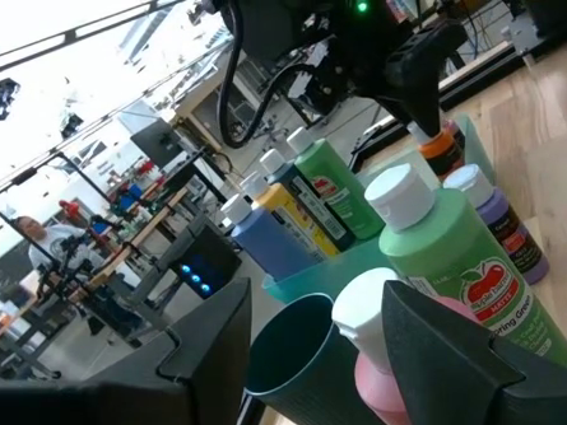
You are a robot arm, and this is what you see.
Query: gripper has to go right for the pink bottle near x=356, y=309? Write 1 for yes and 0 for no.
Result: 1
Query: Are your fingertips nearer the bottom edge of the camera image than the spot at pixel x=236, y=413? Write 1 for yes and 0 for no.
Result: 0
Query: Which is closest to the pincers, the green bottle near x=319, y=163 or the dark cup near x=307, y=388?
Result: the dark cup
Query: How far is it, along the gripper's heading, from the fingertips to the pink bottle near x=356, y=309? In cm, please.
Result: 1.9 cm
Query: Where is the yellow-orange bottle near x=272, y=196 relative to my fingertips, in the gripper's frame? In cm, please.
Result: 2.9 cm to the left, 6.8 cm down, 36.8 cm forward
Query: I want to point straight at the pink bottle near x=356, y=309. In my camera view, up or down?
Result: down
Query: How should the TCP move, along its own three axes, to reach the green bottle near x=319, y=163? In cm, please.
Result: 2.7 cm to the right, 3.5 cm down, 40.0 cm forward
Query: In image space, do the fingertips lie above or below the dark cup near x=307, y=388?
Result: above
